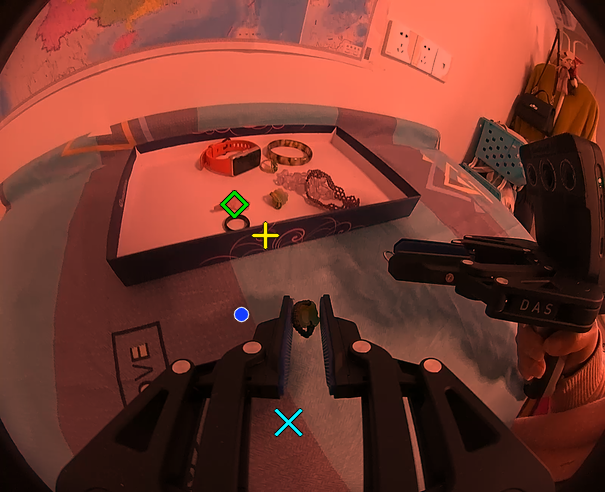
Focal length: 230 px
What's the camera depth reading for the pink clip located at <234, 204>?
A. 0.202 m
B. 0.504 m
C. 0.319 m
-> A
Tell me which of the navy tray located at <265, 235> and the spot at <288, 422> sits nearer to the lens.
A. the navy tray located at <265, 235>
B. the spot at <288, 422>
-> B
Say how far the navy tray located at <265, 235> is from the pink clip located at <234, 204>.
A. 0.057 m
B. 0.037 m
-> A
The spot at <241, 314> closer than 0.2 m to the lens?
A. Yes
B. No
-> A
